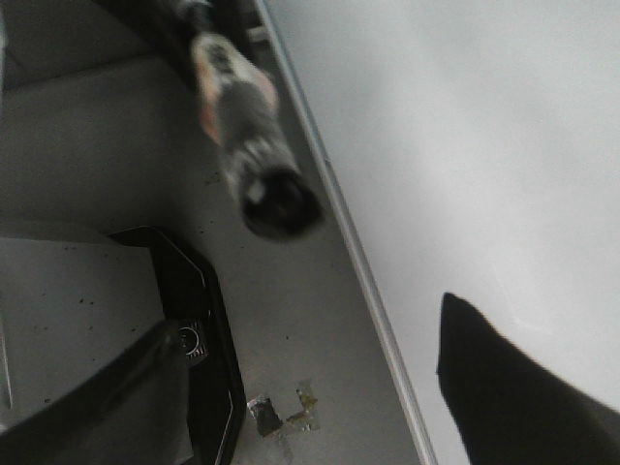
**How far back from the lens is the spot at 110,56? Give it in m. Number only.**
1.225

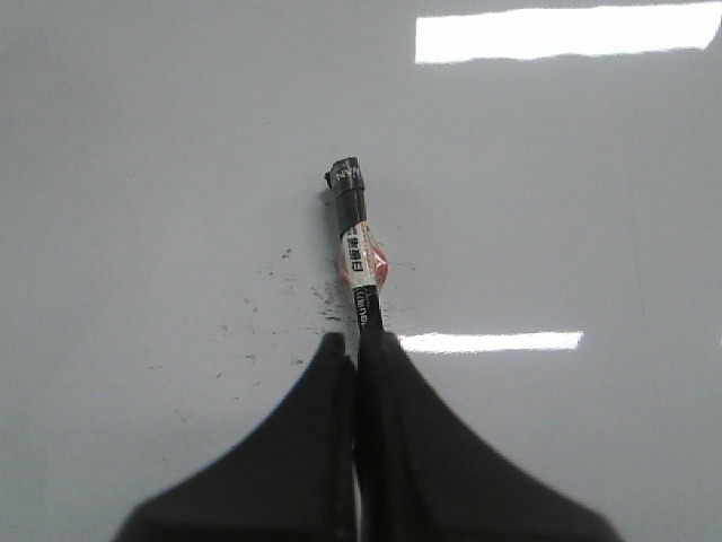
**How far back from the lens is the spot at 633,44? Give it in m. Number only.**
0.388

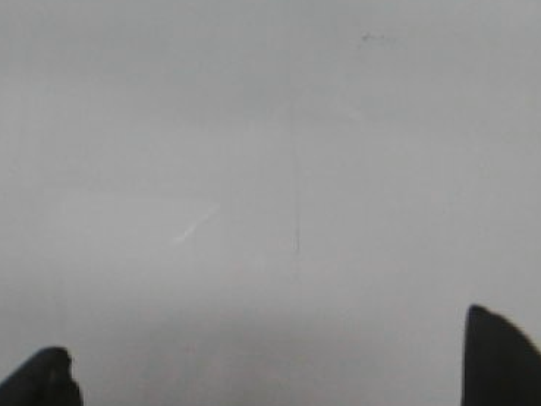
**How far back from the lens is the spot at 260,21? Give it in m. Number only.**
0.271

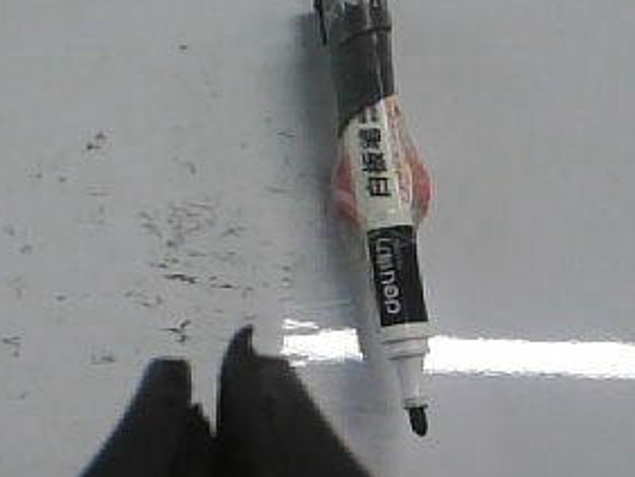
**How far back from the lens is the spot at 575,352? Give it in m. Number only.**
0.345

